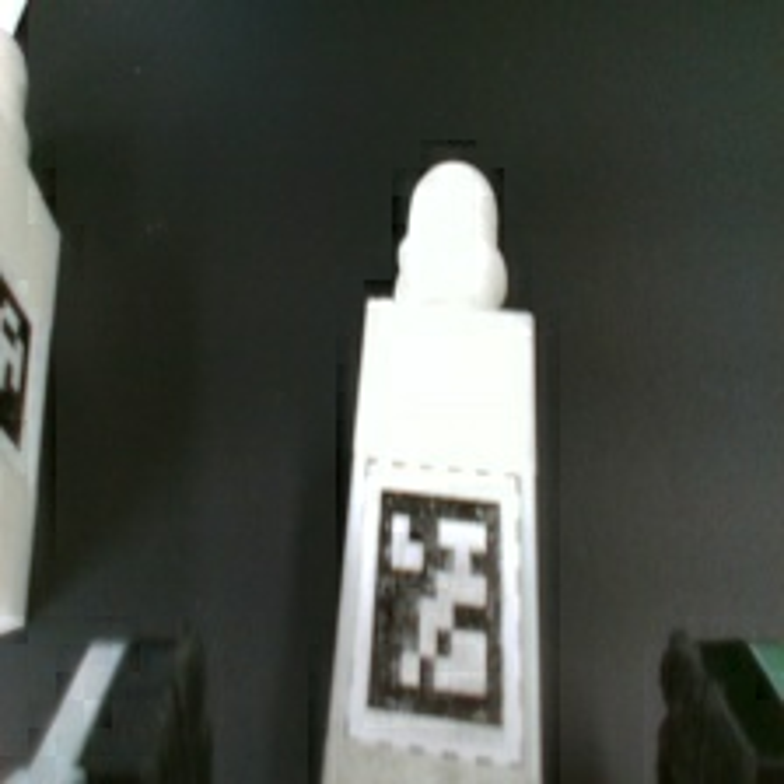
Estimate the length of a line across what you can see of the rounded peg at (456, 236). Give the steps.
True size ≈ 2.0 cm
Edges: (404, 236), (495, 236)
Apparent size = 495 − 404 = 91 px
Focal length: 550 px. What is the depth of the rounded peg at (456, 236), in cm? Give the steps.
Distance = focal length × true size ÷ apparent size = 550 × 2.0 ÷ 91 = 12.1 cm
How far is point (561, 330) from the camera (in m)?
0.136
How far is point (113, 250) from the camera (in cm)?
14.8
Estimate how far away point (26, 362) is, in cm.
12.7
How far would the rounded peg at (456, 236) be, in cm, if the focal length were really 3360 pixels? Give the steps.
Distance = focal length × true size ÷ apparent size = 3360 × 2.0 ÷ 91 = 73.8 cm
